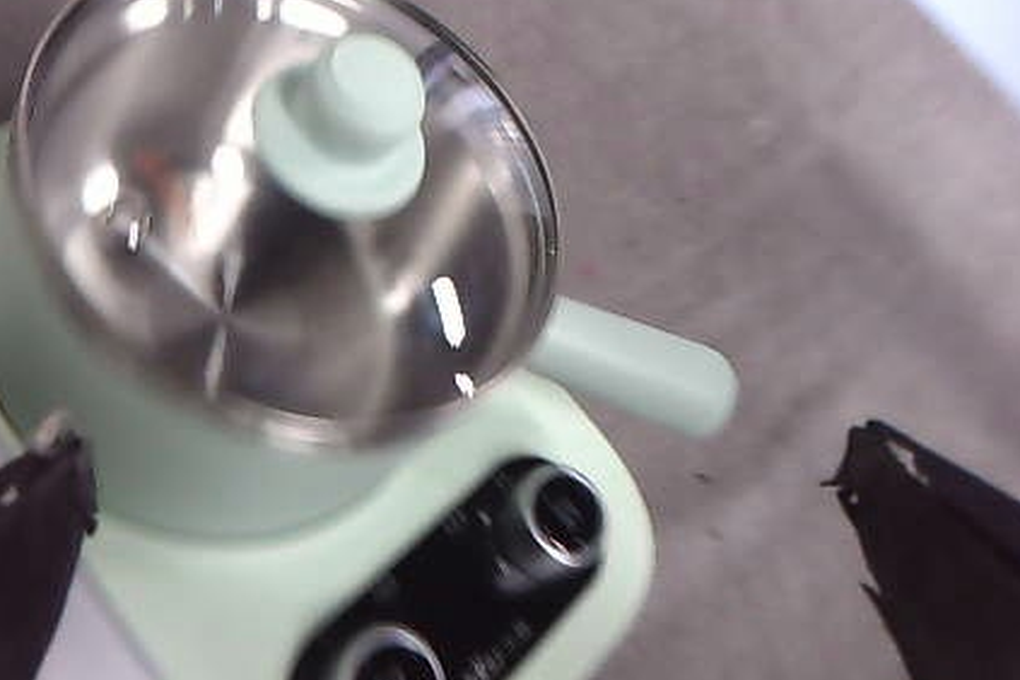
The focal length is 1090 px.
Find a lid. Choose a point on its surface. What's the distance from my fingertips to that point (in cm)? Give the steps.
Where the fingertips would meet: at (480, 462), depth ~ 12.3 cm
Lid: at (285, 191), depth ~ 28.4 cm
Ahead = object depth - fingertip depth = 28.4 - 12.3 = 16.1 cm
Right of the fingertips ~ -4.9 cm
Down from the fingertips ~ -3.2 cm
Total distance = sqrt(ahead**2 + right**2 + down**2) = sqrt(16.1**2 + (-4.9)**2 + (-3.2)**2) = 17.1 cm
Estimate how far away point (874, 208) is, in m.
0.668
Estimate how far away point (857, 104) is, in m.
0.722
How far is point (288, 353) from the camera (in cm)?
26.7
